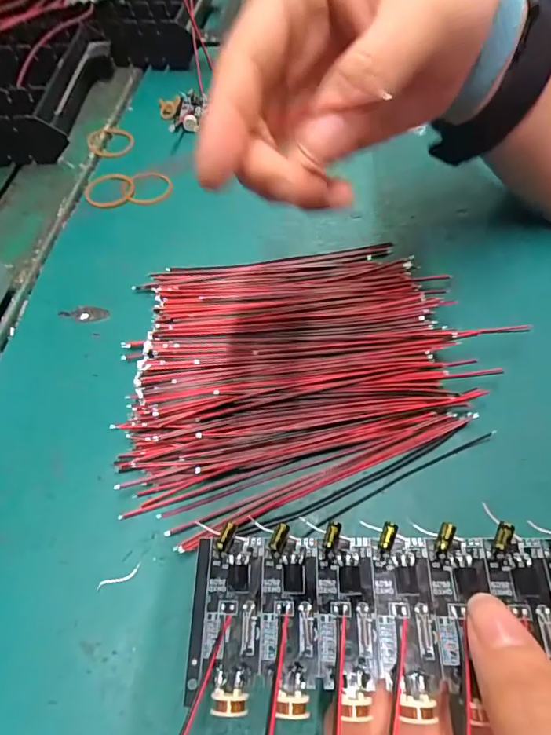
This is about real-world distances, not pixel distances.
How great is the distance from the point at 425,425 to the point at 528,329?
72 mm

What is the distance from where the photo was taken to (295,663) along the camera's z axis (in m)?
0.124

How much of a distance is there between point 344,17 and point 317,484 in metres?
0.168

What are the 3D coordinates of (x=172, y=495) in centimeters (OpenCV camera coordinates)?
(-4.3, 5.4, 19.8)

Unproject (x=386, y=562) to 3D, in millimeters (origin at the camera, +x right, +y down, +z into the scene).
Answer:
(32, 56, 134)

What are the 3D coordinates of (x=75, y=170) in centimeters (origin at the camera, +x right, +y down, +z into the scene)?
(-13.6, -13.4, 32.0)

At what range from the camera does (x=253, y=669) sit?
0.410 feet

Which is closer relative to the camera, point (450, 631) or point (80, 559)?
point (450, 631)

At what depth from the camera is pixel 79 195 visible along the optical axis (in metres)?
0.308

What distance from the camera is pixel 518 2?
0.603 feet

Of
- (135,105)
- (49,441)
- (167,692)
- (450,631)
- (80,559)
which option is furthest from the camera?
(135,105)

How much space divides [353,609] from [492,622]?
0.035 meters

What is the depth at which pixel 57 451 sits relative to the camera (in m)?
0.213

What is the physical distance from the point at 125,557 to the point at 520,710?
141mm

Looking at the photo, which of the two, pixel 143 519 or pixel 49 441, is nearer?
pixel 143 519

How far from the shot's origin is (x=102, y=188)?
12.24 inches

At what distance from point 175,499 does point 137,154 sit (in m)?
0.251

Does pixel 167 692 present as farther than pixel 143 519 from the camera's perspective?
No

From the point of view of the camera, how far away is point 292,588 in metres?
0.134

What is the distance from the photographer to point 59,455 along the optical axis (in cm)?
21.2

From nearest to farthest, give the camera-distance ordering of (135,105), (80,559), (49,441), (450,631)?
(450,631) < (80,559) < (49,441) < (135,105)

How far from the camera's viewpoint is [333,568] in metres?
0.136

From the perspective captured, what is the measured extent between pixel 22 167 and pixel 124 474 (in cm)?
24.5
